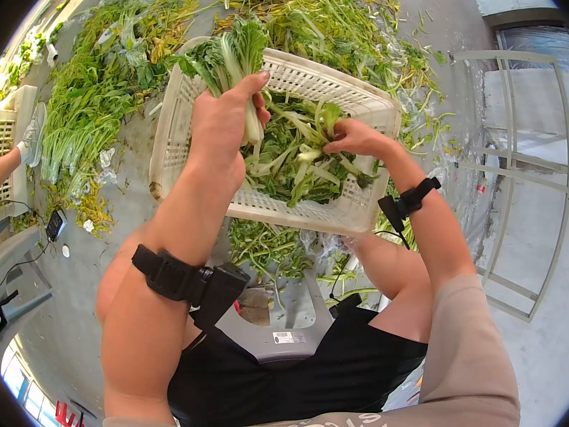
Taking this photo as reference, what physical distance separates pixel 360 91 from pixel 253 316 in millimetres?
869

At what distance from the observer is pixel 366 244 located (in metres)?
0.569

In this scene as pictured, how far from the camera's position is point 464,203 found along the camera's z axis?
3.381 feet

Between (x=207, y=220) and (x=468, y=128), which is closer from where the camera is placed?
(x=207, y=220)

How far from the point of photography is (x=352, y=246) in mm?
657

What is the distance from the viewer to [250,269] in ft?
2.656

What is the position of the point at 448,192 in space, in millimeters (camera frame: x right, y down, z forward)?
(907, -116, 961)

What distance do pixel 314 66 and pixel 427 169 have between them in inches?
31.93

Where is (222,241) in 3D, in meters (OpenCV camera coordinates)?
(-0.217, 0.100, 0.747)

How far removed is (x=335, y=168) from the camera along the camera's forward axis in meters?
0.631

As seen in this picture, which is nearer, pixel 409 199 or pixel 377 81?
pixel 409 199

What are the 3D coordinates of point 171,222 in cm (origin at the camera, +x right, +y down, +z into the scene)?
(-9.1, 0.7, 15.9)

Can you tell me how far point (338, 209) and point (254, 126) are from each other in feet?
1.656

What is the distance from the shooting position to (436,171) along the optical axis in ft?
2.892

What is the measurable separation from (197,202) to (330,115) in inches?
13.22

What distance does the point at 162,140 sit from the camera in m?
0.368

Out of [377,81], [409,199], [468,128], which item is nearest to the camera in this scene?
[409,199]

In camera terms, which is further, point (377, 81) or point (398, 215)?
point (377, 81)

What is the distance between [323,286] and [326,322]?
0.354 meters

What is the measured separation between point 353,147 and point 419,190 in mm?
148

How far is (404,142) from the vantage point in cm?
80.0

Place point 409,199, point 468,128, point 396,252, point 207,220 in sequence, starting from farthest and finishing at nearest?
1. point 468,128
2. point 396,252
3. point 409,199
4. point 207,220

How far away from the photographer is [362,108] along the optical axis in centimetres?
55.6
